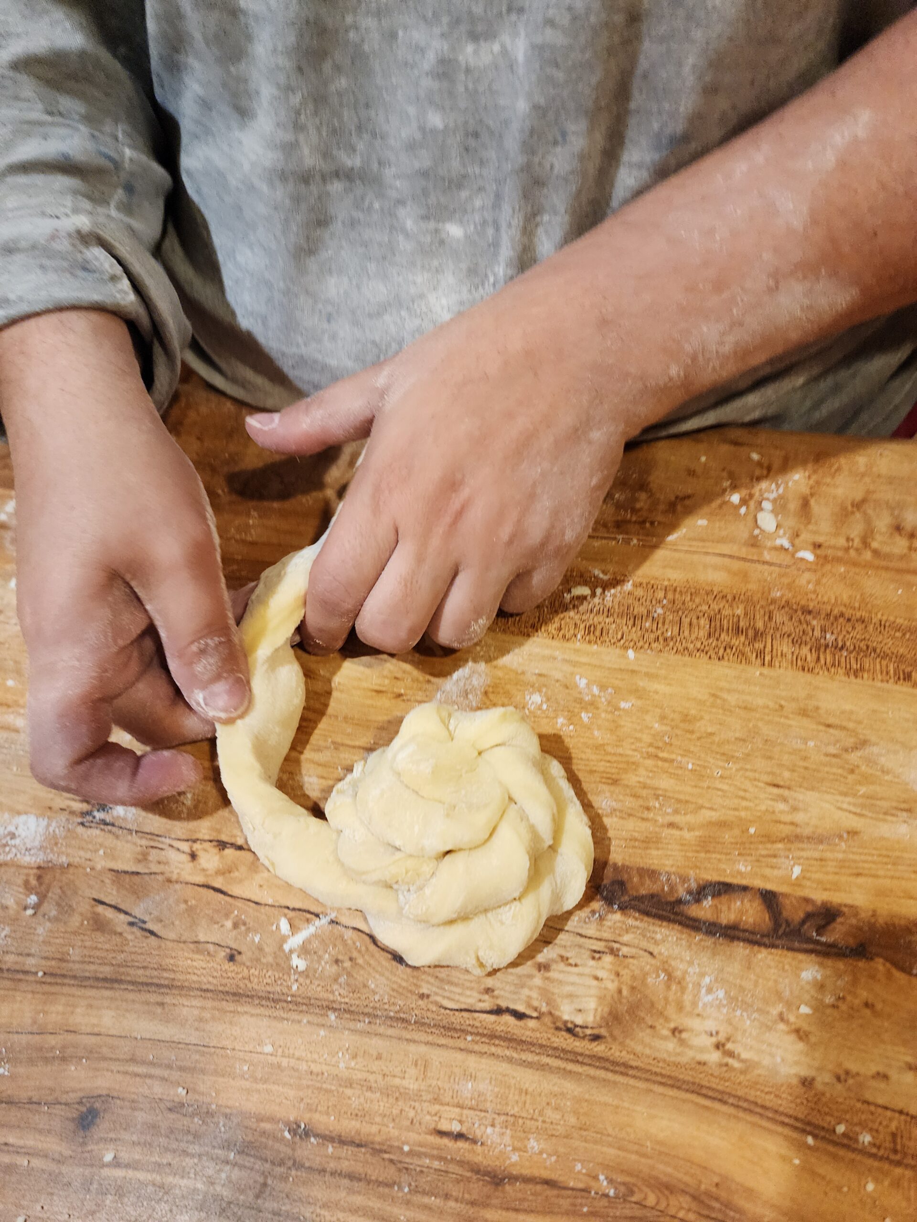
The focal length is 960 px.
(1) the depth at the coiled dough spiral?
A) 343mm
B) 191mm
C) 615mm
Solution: A
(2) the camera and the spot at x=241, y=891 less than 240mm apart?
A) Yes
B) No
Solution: B
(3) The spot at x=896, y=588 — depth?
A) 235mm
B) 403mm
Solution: B
